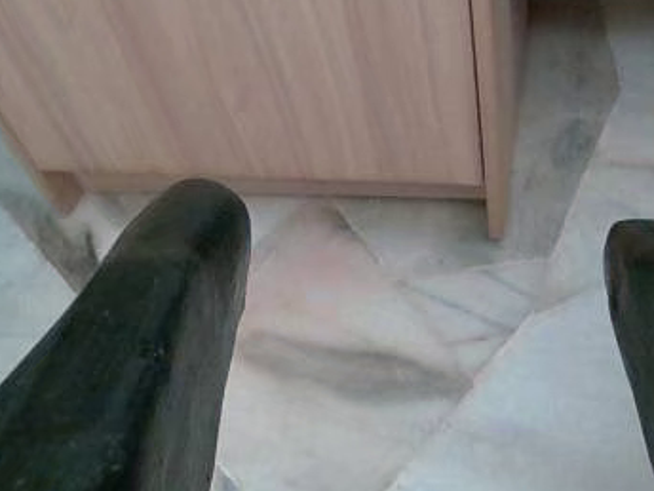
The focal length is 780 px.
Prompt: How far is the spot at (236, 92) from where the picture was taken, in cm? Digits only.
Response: 75.2

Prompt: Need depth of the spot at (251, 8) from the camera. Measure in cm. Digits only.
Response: 66.7

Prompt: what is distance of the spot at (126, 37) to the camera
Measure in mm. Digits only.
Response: 728

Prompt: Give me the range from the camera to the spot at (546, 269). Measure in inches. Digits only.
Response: 31.8

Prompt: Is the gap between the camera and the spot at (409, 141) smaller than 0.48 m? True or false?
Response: false

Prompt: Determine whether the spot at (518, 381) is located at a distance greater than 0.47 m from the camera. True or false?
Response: true

